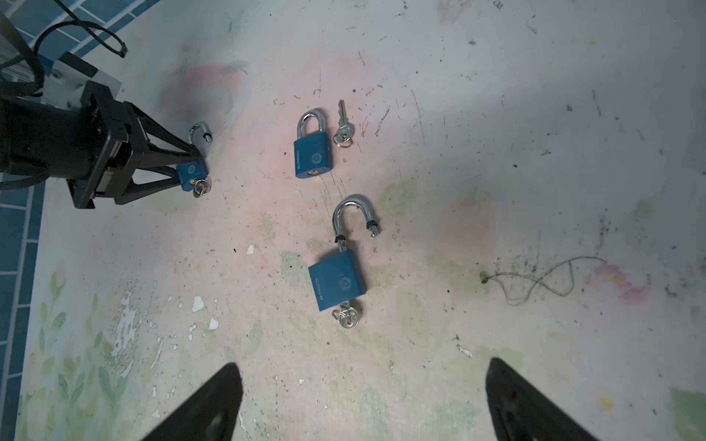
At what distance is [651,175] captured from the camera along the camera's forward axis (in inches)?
6.04

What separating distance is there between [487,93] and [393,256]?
14.5 centimetres

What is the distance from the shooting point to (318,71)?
276mm

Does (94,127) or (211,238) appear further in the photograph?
(211,238)

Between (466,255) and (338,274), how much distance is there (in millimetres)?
105

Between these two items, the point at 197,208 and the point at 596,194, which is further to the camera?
the point at 197,208

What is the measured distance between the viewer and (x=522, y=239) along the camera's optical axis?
17.6cm

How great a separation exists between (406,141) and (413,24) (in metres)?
0.106

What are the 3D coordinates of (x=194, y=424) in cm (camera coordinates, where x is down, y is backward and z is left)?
(5.2, -6.7, 4.3)

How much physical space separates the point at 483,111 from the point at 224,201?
287mm

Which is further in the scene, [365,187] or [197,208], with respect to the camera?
[197,208]

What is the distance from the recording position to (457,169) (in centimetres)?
20.2

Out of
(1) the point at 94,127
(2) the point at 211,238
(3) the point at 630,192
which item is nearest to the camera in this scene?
(3) the point at 630,192

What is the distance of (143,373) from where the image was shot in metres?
0.330

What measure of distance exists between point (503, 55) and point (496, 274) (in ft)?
0.531

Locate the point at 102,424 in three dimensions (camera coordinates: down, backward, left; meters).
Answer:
(0.269, -0.352, 0.354)

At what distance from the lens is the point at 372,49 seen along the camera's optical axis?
0.252 meters

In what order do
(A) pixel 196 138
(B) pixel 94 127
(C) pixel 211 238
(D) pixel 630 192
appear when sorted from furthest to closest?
(A) pixel 196 138 → (C) pixel 211 238 → (B) pixel 94 127 → (D) pixel 630 192

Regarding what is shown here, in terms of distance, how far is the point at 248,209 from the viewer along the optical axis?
291mm

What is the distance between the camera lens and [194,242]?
0.322 metres

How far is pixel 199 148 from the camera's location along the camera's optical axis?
34.2 centimetres

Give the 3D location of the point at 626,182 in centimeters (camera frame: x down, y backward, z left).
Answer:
(-2.3, -15.8, -17.7)

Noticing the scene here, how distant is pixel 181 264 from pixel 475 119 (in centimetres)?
36.7
